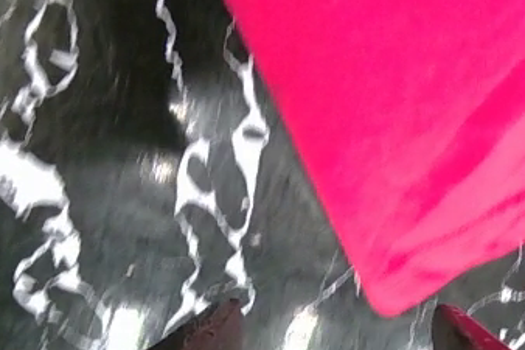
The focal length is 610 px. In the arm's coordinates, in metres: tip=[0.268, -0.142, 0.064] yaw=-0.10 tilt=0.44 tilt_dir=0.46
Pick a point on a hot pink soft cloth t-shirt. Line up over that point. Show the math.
Hot pink soft cloth t-shirt: at (499, 45)
Spot straight below the gripper: (273, 201)
Error right in the image ≈ 0.071 m
Error up in the image ≈ 0.043 m
Image right, in the arm's axes = (cos(yaw), sin(yaw)) = (cos(-0.10), sin(-0.10)) = (0.995, -0.100)
Image up, in the arm's axes = (-sin(yaw), cos(yaw)) = (0.100, 0.995)
Move = error right · image right + error up · image up = 0.071 · (0.995, -0.100) + 0.043 · (0.100, 0.995) = (0.075, 0.036) m
New position = tip + move = (0.268, -0.142) + (0.075, 0.036) = (0.343, -0.106) m
Length of the move = √(0.075² + 0.036²) = 0.083 m
Lined up already (within 0.02 m)? 0.083 ≥ 0.02, so no
